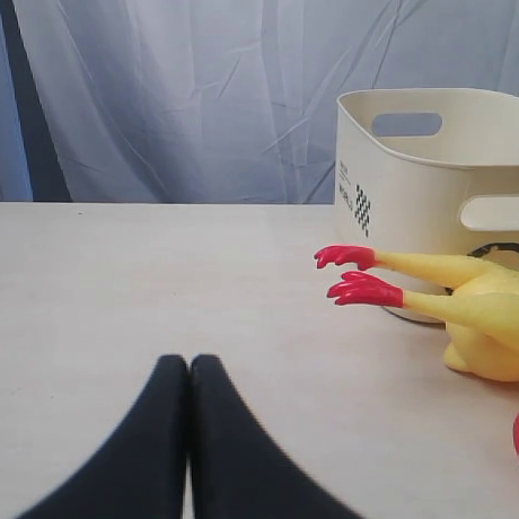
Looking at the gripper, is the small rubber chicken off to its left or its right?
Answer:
right
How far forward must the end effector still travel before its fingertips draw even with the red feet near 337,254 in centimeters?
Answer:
26.4 centimeters
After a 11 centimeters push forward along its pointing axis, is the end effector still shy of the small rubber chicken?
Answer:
yes
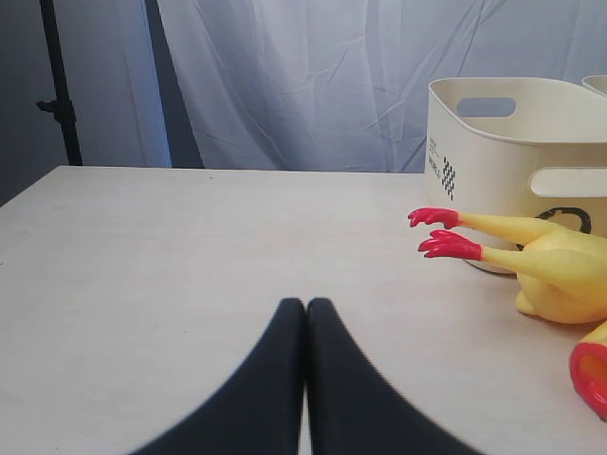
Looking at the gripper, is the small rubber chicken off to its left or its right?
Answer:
right
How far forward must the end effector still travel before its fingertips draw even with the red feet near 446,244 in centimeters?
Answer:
22.1 centimeters
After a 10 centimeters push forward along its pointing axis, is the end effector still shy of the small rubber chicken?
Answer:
yes
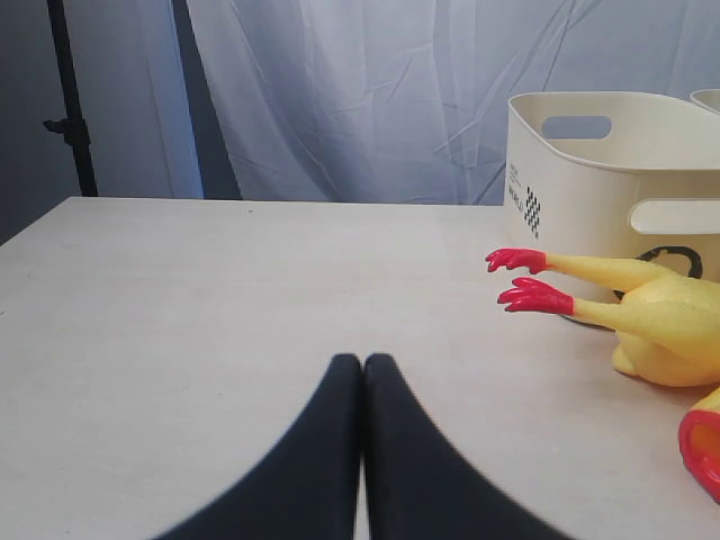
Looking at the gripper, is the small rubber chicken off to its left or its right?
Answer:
right
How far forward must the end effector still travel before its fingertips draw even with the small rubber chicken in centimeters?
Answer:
21.2 centimeters
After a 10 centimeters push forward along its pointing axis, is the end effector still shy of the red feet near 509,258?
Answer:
yes
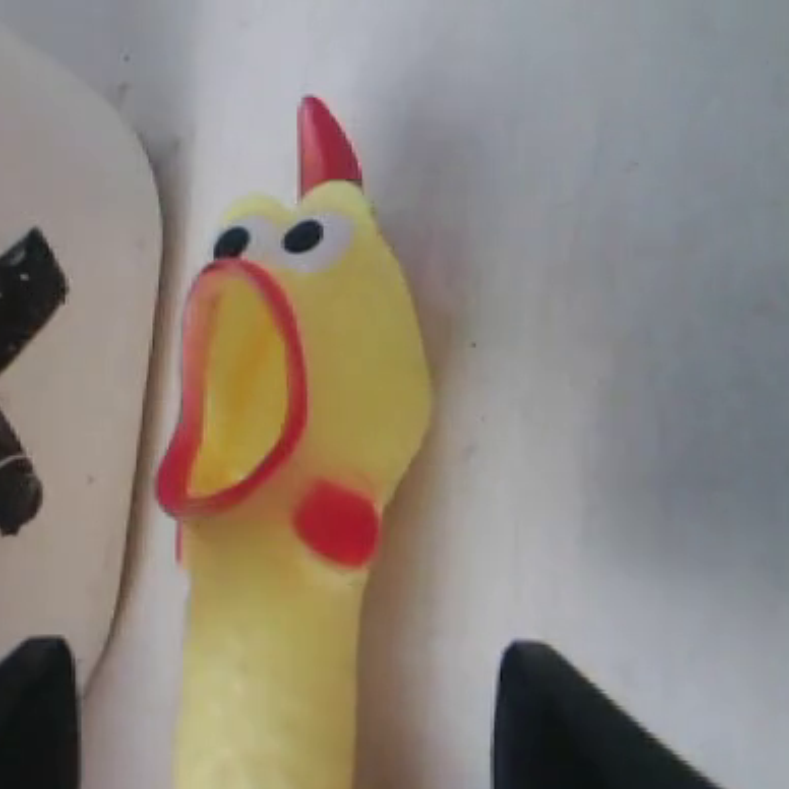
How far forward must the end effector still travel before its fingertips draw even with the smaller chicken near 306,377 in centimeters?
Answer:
3.0 centimeters
